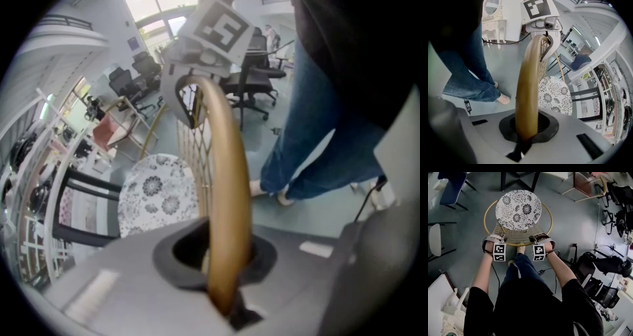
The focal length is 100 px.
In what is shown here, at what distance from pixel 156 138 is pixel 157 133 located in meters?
0.110

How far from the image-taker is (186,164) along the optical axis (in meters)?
0.346

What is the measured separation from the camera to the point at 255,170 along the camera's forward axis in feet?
2.956

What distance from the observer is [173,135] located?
1334 mm

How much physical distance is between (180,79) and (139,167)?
1.304 feet

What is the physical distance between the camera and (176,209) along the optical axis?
1.012ft

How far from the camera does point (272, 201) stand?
77.6 cm

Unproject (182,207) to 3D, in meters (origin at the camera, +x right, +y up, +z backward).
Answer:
(-0.091, -0.127, -0.301)

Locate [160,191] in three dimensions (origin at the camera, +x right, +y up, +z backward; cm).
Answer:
(-19.0, -8.8, -35.3)

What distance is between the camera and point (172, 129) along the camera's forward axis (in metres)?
1.405

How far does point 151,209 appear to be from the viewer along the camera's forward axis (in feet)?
1.085

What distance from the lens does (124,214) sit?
322 mm

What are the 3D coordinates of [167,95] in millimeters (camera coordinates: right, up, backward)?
(-66, 113, -125)

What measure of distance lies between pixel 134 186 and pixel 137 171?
0.228ft

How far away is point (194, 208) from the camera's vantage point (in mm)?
274

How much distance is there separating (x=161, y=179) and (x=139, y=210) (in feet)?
0.537
